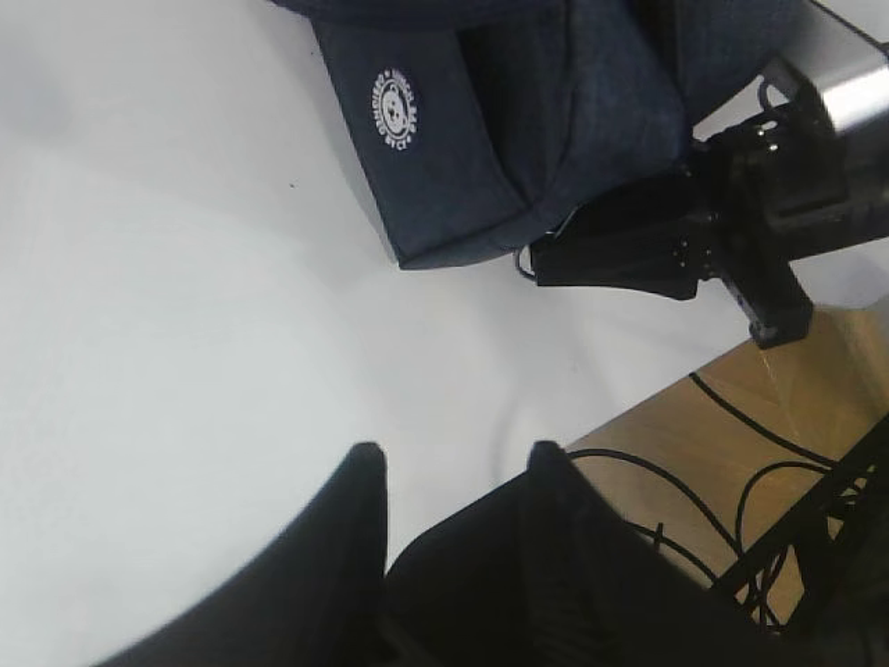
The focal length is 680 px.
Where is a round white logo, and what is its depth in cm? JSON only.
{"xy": [396, 110], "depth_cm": 28.6}
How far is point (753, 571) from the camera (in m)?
0.500
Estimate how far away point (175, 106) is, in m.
0.318
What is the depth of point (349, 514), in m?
0.091
